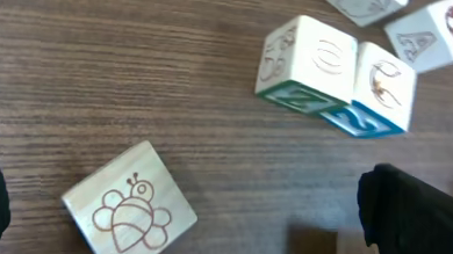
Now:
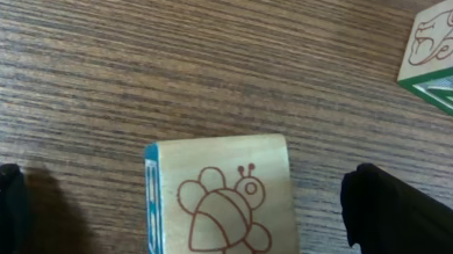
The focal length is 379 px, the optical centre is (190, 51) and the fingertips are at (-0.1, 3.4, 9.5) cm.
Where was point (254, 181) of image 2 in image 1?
[143, 183]
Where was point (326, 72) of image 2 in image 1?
[198, 96]
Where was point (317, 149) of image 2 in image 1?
[196, 159]
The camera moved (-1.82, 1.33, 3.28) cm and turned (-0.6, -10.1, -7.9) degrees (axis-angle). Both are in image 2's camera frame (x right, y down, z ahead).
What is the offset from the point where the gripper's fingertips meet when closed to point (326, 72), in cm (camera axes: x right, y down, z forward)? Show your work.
Match in image 1: (198, 96)
Lens distortion: small
With the camera's turn undone = (198, 96) rotated by (0.6, 10.1, 7.9) degrees = (259, 98)
Parallax in x = 259 - 326 = -67 px
Pixels from centre = 259 - 190 = 69 px
Depth = (focal length × move right - pixels from centre × move ahead) / parallax = (379 × (-1.82) - 69 × 3.28) / (-67) = (-689.78 - 226.32) / (-67) = -916.1 / (-67) = 13.7 cm
Right of the camera = (x - centre x) × depth / focal length = (326 - 190) × 13.7 / 379 = 4.9 cm
Down from the camera = (y - centre y) × depth / focal length = (72 - 51) × 13.7 / 379 = 0.8 cm
From the fingertips = (right, down, depth) - fingertips = (4.9, 0.8, 13.7) - (-0.1, 3.4, 9.5) = (5.0, -2.6, 4.2) cm
Is that point where the fingertips would close? no
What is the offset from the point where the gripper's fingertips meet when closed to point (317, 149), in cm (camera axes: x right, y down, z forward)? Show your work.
Match in image 1: (196, 159)
Lens distortion: small
With the camera's turn undone = (196, 159) rotated by (0.6, 10.1, 7.9) degrees = (248, 161)
Parallax in x = 248 - 317 = -69 px
Pixels from centre = 248 - 190 = 58 px
Depth = (focal length × move right - pixels from centre × move ahead) / parallax = (379 × (-1.82) - 58 × 3.28) / (-69) = (-689.78 - 190.24) / (-69) = -880.02 / (-69) = 12.8 cm
Right of the camera = (x - centre x) × depth / focal length = (317 - 190) × 12.8 / 379 = 4.3 cm
Down from the camera = (y - centre y) × depth / focal length = (149 - 51) × 12.8 / 379 = 3.3 cm
From the fingertips = (right, down, depth) - fingertips = (4.3, 3.3, 12.8) - (-0.1, 3.4, 9.5) = (4.4, -0.1, 3.3) cm
Is that point where the fingertips would close? no
